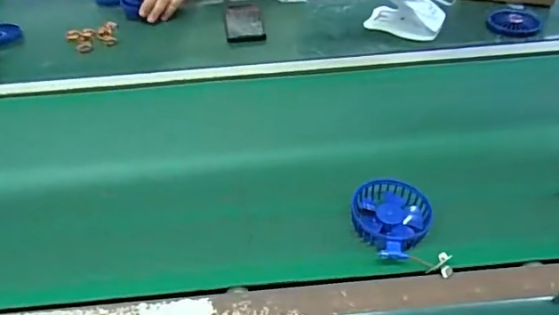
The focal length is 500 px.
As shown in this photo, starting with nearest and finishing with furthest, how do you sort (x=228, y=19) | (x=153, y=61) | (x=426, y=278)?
(x=426, y=278)
(x=153, y=61)
(x=228, y=19)

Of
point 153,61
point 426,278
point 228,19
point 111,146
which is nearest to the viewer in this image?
point 426,278

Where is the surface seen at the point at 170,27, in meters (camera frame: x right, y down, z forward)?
(-0.215, -0.256, 0.958)

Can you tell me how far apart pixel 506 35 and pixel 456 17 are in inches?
4.17

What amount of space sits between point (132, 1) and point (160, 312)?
0.702 m

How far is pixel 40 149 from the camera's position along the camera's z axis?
0.723 metres

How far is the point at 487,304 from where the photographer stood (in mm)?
527

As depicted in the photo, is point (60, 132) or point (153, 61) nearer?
point (60, 132)

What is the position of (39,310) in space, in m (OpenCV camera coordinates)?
(-0.251, 0.160, 0.504)

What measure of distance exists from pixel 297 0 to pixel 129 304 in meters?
0.742

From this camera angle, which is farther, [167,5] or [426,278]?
[167,5]

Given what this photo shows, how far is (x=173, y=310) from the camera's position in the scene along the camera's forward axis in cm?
51.0

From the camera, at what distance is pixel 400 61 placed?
2.905ft

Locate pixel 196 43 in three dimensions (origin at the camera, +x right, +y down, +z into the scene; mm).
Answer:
(-154, -213, 910)

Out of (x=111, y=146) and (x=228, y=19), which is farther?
(x=228, y=19)

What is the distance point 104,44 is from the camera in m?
0.906

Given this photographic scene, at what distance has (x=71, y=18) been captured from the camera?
3.201ft

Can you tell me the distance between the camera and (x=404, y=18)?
0.908 meters

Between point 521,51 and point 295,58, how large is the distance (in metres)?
0.393

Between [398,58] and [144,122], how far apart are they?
18.05 inches

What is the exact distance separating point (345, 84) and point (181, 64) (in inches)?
11.37

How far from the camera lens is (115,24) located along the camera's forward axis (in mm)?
958

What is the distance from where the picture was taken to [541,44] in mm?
900
